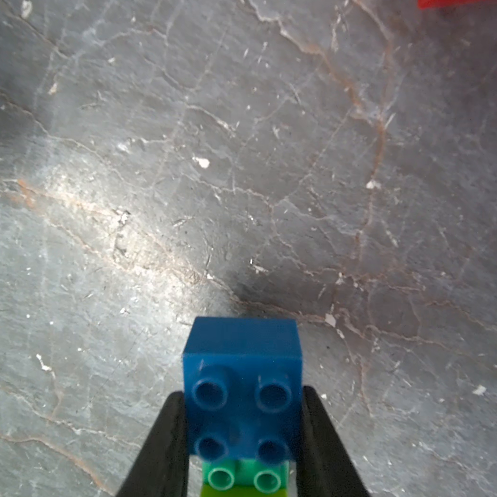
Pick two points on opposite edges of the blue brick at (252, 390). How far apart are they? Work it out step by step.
True span ≈ 3.1 cm
Edge pixels: (184, 389), (301, 392)
Apparent span = √((301 − 184)² + (392 − 389)²) = 117 px
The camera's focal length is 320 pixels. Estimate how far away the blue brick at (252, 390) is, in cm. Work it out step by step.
Depth = focal length × true span ÷ apparent span = 320 × 3.1 ÷ 117 = 8.5 cm
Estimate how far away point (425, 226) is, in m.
0.110
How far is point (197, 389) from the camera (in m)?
0.084
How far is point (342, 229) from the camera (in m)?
0.112
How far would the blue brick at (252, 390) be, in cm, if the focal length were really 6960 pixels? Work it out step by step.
Depth = focal length × true span ÷ apparent span = 6960 × 3.1 ÷ 117 = 184.4 cm
